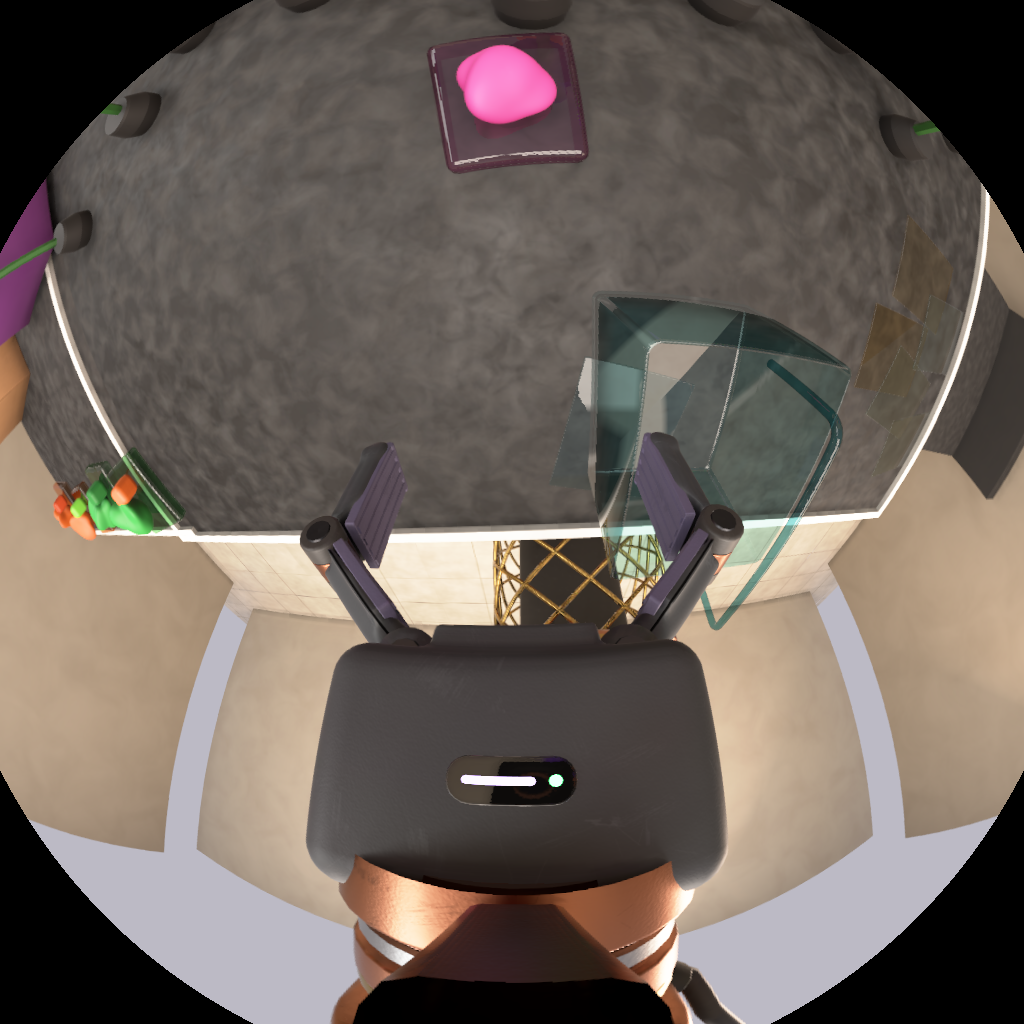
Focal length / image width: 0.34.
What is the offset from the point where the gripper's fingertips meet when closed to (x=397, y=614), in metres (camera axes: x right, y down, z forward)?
(-0.032, 0.048, -0.051)

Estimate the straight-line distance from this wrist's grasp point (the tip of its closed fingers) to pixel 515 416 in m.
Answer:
0.305

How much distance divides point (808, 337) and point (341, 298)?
0.590m

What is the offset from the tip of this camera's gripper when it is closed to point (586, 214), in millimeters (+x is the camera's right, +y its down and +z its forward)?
(70, -271, 111)

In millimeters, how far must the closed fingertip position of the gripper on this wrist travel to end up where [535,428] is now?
314

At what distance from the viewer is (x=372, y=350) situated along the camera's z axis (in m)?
0.353

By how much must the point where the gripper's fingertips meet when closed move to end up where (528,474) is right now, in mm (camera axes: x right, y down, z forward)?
(21, -32, 356)

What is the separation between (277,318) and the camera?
30.7 cm

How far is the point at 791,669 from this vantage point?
6.115 feet

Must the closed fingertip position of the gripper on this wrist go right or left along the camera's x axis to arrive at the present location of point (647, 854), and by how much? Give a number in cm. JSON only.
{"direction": "right", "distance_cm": 1.6}

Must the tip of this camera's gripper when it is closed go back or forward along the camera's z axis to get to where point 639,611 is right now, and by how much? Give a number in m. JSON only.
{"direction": "back", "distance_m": 0.052}

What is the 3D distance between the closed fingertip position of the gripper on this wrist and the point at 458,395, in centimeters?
30.0

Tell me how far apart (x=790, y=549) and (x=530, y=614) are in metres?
2.101

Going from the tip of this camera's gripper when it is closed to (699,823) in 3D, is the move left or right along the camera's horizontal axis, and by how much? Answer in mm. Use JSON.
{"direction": "right", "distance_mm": 25}

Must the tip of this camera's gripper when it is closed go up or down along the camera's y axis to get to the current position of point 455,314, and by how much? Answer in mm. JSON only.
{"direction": "up", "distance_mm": 192}

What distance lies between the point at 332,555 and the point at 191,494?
2.514 feet

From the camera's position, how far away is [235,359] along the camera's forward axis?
1.099ft

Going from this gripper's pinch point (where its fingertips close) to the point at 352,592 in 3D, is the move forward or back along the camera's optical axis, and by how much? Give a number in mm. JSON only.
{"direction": "back", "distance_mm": 49}

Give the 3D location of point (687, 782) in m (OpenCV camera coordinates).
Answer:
(0.026, 0.041, 0.036)

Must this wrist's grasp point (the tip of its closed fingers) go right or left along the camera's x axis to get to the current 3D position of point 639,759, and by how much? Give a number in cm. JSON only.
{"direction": "right", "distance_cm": 1.6}
